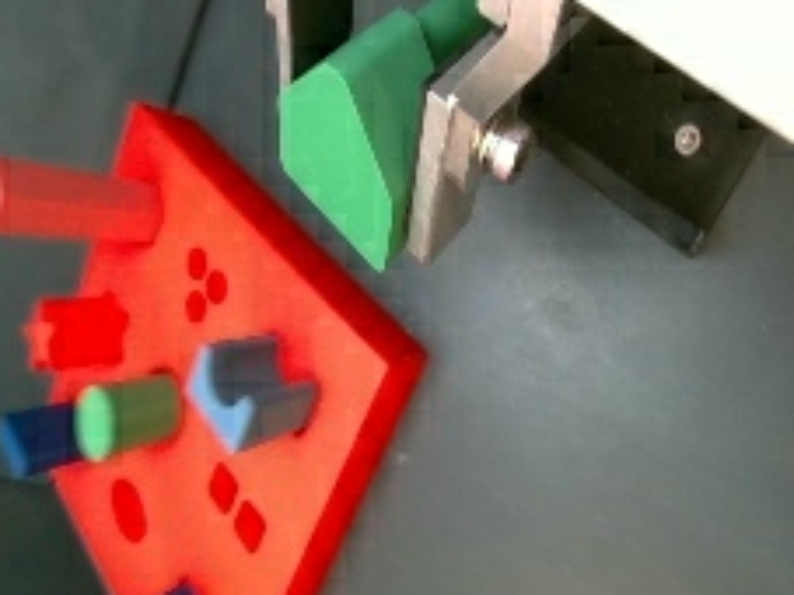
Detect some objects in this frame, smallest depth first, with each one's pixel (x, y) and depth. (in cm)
1. light blue block: [236, 386]; 27.2 cm
2. green cylinder: [113, 418]; 30.5 cm

